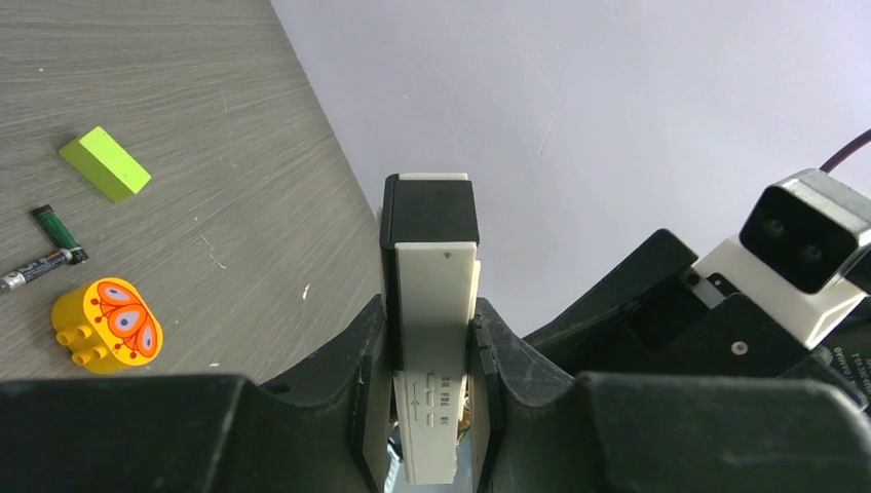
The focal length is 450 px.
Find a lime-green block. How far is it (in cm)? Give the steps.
Position in the image: (95, 154)
Edges: (90, 180), (121, 148)
Apparent span = √((121 − 90)² + (180 − 148)²) = 45 px
True span ≈ 3.3 cm
Distance = focal length × true span / apparent span = 450 × 3.3 / 45 = 33.0 cm
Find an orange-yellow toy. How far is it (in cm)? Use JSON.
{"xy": [104, 323], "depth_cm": 28.2}
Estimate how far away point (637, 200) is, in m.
0.751
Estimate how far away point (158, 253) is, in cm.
37.0
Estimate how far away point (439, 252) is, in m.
0.101
